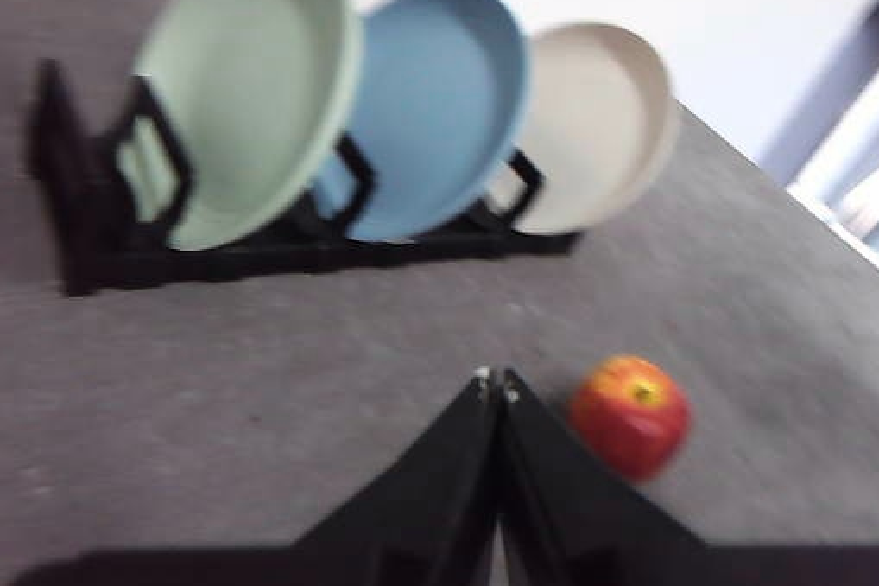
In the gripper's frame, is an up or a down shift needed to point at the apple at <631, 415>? down
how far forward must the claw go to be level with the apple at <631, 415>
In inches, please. 11.0
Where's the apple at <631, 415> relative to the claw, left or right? right
